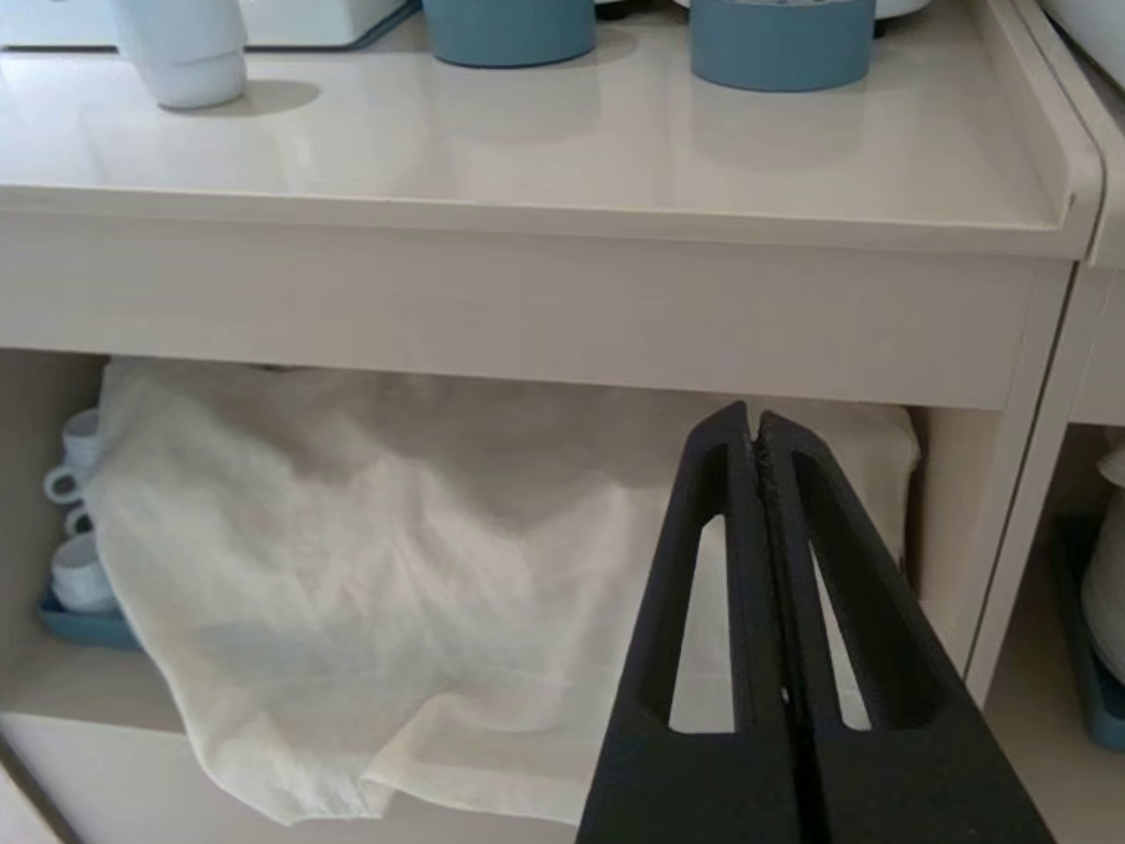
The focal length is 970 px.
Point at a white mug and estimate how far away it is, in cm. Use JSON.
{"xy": [62, 487], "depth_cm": 92.4}
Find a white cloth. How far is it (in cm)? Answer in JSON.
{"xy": [378, 531], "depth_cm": 79.7}
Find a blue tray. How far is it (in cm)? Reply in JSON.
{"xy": [1112, 708], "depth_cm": 80.7}
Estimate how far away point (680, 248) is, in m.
0.48
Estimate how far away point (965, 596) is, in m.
0.61
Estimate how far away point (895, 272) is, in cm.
47.2
